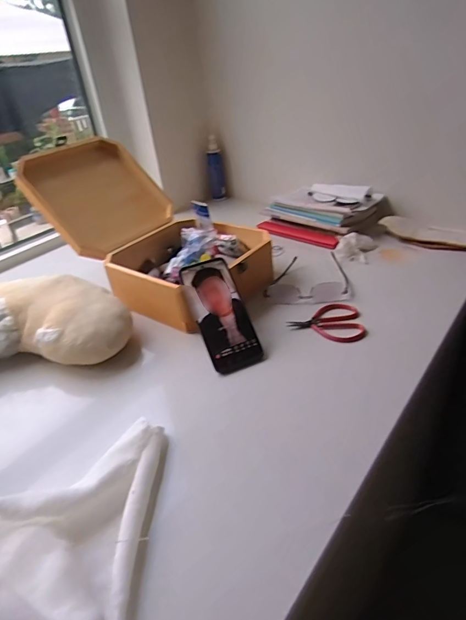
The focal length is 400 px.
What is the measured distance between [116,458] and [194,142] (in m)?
1.00

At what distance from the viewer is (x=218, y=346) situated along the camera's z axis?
570 millimetres

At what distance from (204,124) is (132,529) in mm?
1077

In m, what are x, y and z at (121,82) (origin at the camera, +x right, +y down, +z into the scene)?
(-0.272, -0.558, 0.988)

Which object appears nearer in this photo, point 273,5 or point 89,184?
point 89,184

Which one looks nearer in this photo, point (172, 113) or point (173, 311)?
point (173, 311)

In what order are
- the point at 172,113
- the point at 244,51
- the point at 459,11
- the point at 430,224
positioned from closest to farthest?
the point at 459,11
the point at 430,224
the point at 244,51
the point at 172,113

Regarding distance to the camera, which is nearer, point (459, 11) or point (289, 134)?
point (459, 11)

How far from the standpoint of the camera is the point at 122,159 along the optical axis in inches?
35.10

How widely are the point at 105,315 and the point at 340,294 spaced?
387 millimetres

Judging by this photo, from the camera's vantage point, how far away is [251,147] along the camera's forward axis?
114.2 cm

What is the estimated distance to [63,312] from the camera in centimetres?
59.8

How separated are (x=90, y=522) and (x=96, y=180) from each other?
2.214 feet

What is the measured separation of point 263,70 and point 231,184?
308mm

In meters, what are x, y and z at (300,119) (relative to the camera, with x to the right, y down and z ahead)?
(0.173, -0.487, 1.033)

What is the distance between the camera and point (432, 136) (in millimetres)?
849

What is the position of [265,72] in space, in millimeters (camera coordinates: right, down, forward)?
(82, -607, 1033)

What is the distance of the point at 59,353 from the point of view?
580 millimetres

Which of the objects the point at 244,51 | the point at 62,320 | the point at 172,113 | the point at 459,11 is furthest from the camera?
the point at 172,113

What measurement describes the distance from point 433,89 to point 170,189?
738 mm

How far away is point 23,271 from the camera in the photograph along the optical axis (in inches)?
36.29

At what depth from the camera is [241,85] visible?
3.541 ft

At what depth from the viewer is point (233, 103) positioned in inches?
43.73
